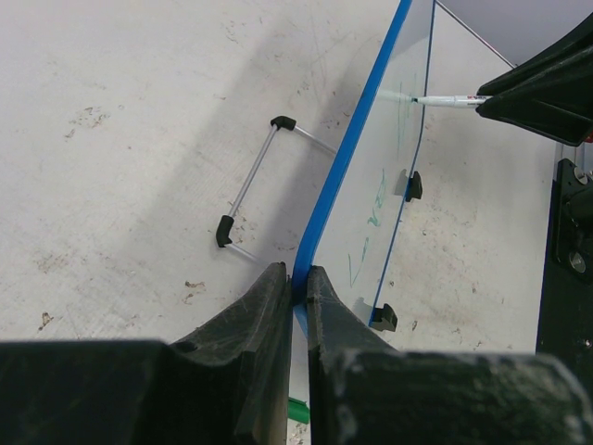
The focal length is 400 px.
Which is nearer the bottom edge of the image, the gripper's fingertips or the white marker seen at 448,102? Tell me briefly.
The gripper's fingertips are closer to the bottom edge than the white marker seen at 448,102.

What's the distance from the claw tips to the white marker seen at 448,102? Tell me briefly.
Estimated at 0.242 metres.

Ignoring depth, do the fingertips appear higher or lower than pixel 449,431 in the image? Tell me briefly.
In the image, the fingertips appear higher than pixel 449,431.

